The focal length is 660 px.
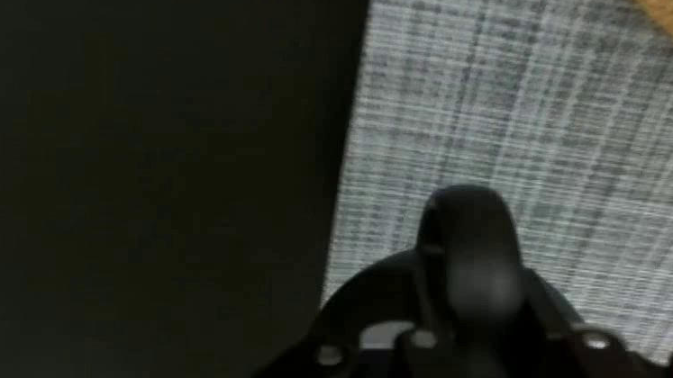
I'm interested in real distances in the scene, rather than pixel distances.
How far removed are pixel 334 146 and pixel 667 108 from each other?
0.116 m

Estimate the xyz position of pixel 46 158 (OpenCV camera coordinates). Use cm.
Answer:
(-11.0, -1.1, 25.4)

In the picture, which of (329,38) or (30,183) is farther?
(30,183)

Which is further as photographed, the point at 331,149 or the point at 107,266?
the point at 107,266

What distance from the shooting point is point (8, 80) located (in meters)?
0.236

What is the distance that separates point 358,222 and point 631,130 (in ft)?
0.347

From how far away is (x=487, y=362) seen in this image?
0.136m

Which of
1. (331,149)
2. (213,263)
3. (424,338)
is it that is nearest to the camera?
(424,338)

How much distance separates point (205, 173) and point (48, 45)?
0.068 m

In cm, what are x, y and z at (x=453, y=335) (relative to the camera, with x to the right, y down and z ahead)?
(2.4, 3.0, 13.1)

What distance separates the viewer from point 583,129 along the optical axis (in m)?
0.236

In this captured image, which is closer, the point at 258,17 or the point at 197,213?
the point at 258,17

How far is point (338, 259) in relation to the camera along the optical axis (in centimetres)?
27.8

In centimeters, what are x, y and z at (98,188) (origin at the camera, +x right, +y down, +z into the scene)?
(-9.3, 0.0, 26.2)

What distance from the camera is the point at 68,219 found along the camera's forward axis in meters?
0.272

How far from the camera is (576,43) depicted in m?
0.217

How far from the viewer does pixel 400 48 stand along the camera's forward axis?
22.2 centimetres

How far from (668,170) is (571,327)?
0.455 feet

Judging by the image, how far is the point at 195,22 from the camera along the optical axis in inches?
8.68

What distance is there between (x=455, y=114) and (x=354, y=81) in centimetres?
3.8

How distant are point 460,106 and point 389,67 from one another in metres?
0.029

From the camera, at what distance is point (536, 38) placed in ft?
0.714

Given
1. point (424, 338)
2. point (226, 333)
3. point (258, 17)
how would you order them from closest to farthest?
point (424, 338) → point (258, 17) → point (226, 333)
